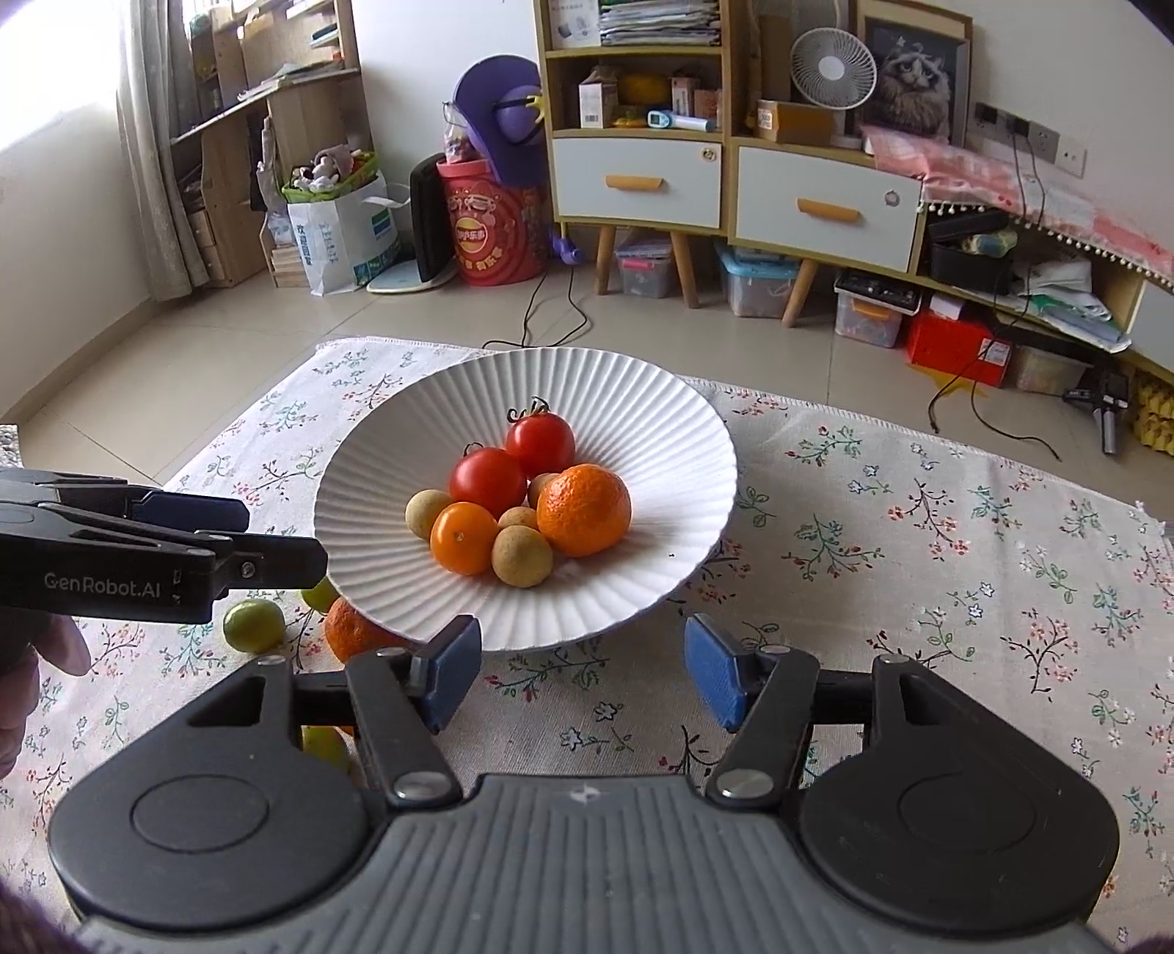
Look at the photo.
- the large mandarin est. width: 0.041 meters
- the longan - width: 0.027 meters
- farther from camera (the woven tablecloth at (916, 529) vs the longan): the woven tablecloth
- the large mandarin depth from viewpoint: 0.222 meters
